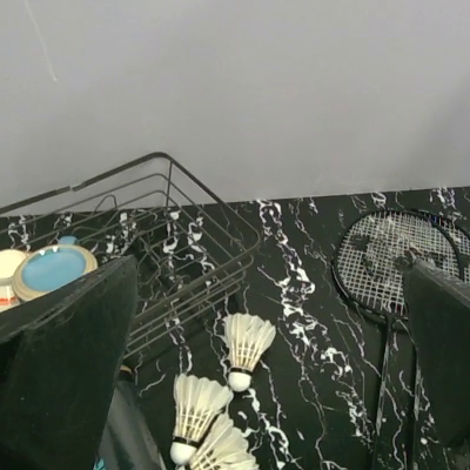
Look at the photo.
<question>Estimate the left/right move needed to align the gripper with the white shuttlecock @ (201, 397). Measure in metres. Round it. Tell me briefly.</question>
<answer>Estimate: 0.08 metres left.</answer>
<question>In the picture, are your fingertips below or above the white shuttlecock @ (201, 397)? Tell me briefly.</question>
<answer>The fingertips appear above the white shuttlecock @ (201, 397) in the picture.</answer>
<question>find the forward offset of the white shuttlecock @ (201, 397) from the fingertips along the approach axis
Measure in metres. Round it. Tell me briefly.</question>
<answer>0.08 metres ahead.</answer>
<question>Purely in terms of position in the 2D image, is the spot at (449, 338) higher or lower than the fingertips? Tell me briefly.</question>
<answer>The spot at (449, 338) is lower in the 2D image.</answer>
